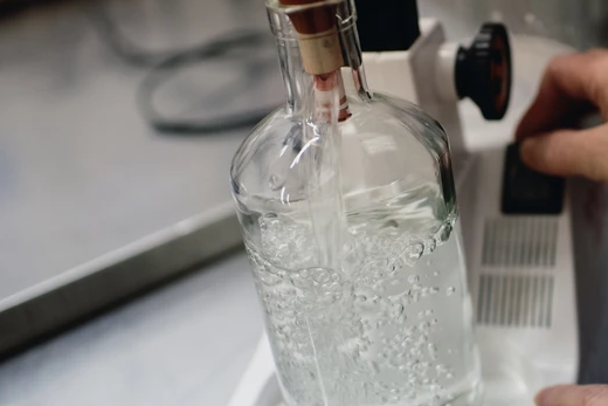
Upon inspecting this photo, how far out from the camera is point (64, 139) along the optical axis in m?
0.76

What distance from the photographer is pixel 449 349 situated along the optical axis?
0.37 m

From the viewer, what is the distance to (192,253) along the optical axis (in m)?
0.56

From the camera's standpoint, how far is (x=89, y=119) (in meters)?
0.80

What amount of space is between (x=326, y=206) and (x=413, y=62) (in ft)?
0.38

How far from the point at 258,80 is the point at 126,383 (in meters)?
0.44

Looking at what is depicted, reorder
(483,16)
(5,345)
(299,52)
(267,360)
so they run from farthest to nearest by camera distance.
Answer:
(483,16) > (5,345) > (267,360) > (299,52)

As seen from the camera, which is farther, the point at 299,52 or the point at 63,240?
the point at 63,240

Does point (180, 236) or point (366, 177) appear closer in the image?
point (366, 177)

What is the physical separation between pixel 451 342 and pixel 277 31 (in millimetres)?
184

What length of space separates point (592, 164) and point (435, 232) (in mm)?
151

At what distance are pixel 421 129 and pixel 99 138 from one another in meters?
0.50

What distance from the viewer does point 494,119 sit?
1.48 feet

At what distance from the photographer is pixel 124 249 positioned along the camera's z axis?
1.76 feet

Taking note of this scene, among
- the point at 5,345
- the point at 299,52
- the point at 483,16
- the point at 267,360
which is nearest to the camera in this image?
the point at 299,52

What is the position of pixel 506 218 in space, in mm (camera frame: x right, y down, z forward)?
(136, 10, 465)

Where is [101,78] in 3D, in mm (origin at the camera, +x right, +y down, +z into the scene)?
(-265, -162, 903)

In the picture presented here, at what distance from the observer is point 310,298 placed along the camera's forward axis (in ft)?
1.11

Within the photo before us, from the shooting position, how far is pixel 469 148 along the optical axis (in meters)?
0.51

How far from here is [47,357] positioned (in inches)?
20.1

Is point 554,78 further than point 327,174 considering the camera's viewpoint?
Yes

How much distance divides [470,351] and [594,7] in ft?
1.45

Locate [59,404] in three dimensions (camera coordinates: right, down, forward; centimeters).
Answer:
(-17, 14, 48)
